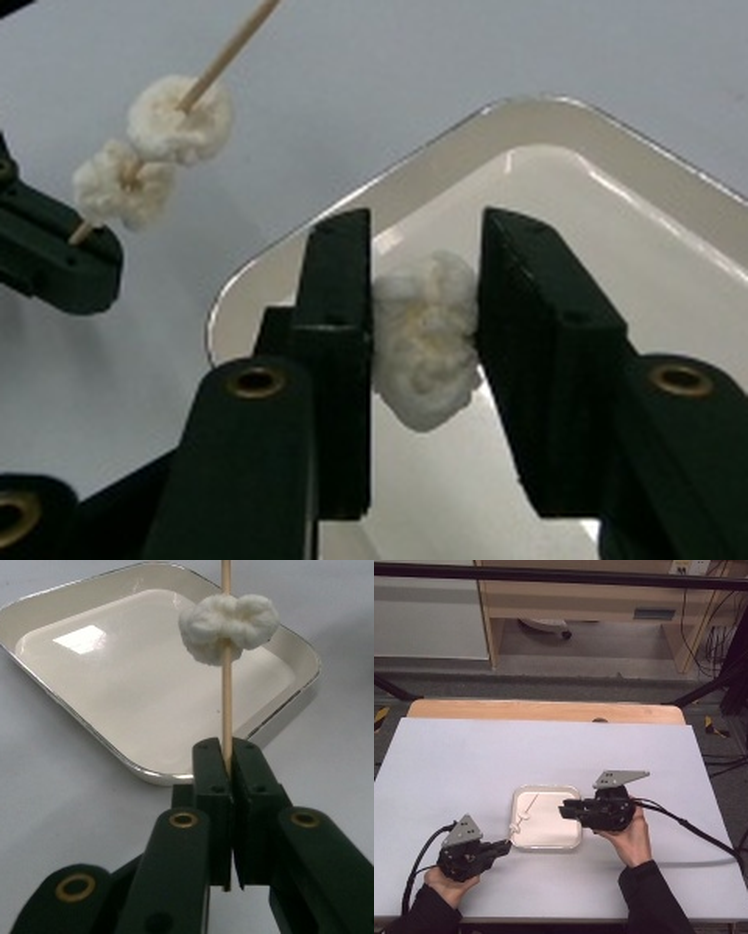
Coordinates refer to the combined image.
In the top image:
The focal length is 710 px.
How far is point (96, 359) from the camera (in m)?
0.252
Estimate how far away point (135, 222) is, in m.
0.184
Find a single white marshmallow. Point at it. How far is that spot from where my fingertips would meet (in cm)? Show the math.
Where the fingertips would meet: at (422, 261), depth ≈ 11.2 cm
Single white marshmallow: at (421, 340), depth ≈ 9.0 cm
Ahead = object depth - fingertip depth = 9.0 - 11.2 = -2.2 cm
Right of the fingertips ≈ -0.2 cm
Down from the fingertips ≈ 0.9 cm
Straight-line distance = √(ahead² + right² + down²) = √((-2.2)² + (-0.2)² + 0.9²) = 2.4 cm
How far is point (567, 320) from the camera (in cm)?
7.3
